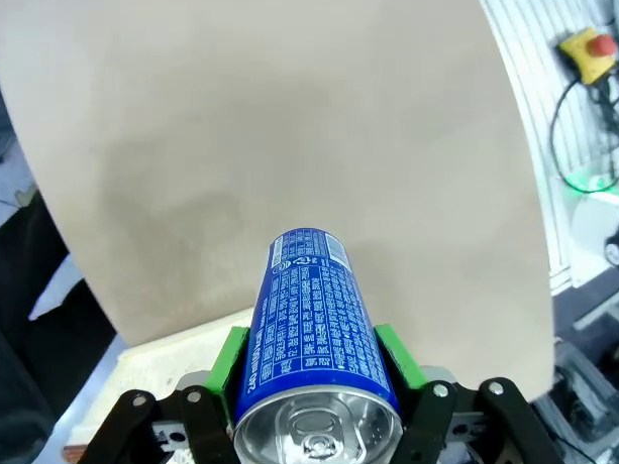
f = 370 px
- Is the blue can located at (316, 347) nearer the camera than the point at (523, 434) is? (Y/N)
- N
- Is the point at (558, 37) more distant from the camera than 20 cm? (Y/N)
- Y
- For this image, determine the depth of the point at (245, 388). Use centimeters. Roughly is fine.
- Looks like 10 cm.
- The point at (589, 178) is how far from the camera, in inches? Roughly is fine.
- 21 in, roughly.
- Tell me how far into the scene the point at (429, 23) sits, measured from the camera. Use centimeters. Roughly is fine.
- The depth is 34 cm.
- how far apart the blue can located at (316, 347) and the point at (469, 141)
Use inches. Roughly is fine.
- It comes to 14 in.
